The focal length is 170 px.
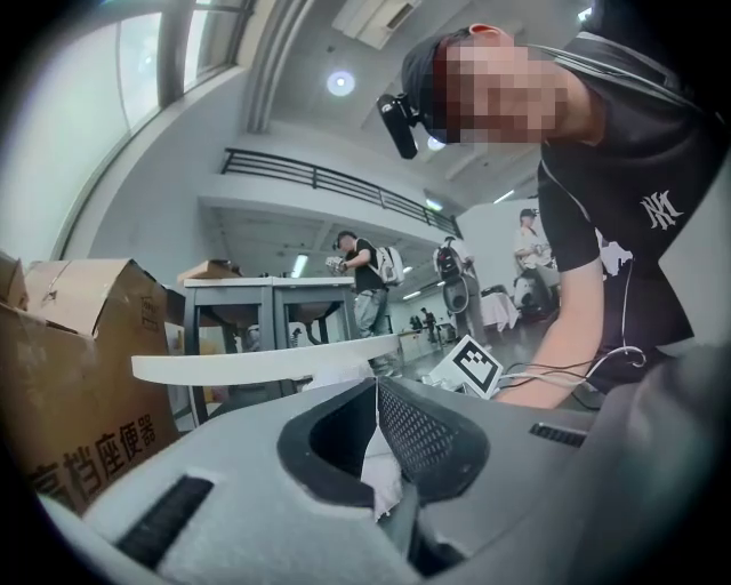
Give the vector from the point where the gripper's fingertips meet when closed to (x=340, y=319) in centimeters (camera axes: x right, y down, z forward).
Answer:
(-16.3, 9.7, 81.6)

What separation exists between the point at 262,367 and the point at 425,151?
617.5 centimetres

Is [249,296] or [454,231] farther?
[454,231]

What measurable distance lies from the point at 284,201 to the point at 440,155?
4.84 m

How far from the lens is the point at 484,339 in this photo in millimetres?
1869

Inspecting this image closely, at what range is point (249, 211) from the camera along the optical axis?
2439mm

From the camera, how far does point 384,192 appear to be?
12.347ft

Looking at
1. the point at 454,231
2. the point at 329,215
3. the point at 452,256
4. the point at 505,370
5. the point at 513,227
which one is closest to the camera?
the point at 505,370

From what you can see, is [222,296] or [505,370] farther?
[505,370]

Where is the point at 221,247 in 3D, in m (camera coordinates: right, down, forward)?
(-3.058, -0.919, 2.866)

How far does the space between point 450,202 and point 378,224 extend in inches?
143.75

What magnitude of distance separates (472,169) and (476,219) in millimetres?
1789

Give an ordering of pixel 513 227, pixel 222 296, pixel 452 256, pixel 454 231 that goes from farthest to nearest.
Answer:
pixel 454 231, pixel 513 227, pixel 452 256, pixel 222 296

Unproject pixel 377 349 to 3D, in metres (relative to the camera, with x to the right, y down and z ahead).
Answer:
(0.011, 0.081, 0.236)

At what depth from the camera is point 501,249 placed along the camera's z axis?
12.521 feet

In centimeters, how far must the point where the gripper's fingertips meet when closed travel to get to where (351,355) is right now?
9.2

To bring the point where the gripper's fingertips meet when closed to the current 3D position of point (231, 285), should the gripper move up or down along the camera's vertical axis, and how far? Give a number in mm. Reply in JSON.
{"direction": "up", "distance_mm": 83}

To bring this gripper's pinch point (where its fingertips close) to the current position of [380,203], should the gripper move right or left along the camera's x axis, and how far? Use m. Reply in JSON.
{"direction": "right", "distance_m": 0.248}

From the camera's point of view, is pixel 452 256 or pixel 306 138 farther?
pixel 306 138

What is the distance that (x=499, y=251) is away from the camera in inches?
152.30

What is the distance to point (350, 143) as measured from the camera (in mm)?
3583

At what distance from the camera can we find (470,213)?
15.356ft

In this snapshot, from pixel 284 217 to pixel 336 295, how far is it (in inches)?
105.84

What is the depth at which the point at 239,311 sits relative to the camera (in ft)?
2.35

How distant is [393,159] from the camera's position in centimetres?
423.5

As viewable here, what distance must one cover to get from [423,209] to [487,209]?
1.93 m

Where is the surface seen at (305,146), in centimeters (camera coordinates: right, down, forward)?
(-137.3, -312.7, 295.1)
